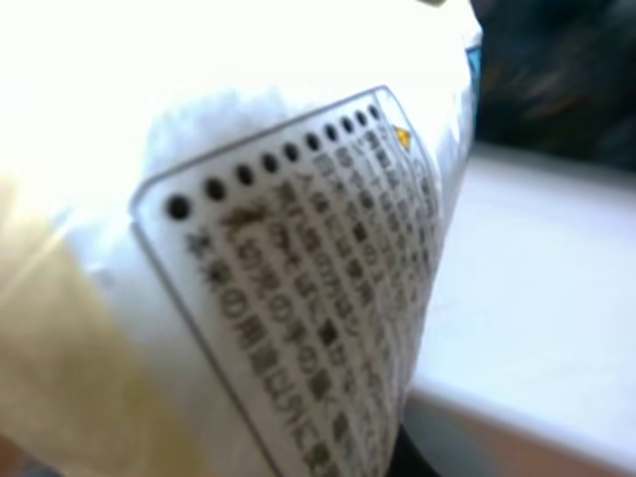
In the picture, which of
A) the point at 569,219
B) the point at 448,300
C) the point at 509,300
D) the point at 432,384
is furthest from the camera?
the point at 432,384

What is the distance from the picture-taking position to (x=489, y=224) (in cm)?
52.7

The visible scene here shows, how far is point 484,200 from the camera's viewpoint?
51.7 centimetres

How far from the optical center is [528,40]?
47.5 centimetres

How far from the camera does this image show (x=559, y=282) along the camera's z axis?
20.49 inches

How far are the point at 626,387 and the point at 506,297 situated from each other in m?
0.19

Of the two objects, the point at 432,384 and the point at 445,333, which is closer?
the point at 445,333

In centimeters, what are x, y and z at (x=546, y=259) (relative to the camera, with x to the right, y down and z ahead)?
(27.6, 2.5, 51.4)

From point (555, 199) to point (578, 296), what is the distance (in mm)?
130

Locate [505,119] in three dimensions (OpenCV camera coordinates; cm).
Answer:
(22.9, -14.5, 52.1)

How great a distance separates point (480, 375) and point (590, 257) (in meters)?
0.25

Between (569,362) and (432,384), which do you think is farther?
(432,384)

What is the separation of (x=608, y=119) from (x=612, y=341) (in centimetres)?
26.8

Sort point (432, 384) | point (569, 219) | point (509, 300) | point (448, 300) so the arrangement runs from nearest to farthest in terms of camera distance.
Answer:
point (569, 219), point (509, 300), point (448, 300), point (432, 384)

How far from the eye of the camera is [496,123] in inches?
20.76

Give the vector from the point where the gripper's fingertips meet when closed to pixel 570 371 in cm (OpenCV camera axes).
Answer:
(33.9, 14.5, 47.5)

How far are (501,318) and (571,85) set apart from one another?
0.990 ft

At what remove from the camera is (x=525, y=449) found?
609 mm

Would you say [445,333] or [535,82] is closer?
[535,82]

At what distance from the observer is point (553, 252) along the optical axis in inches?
20.00

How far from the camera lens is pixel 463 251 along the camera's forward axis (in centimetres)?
55.8

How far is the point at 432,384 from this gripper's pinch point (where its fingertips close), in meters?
0.66

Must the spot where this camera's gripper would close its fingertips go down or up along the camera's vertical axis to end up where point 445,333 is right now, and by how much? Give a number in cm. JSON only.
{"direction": "down", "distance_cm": 10.6}

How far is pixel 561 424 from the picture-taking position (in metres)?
0.62

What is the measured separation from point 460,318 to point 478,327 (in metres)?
0.03

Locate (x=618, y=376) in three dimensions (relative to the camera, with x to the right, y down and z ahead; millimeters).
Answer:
(387, 179, 543)
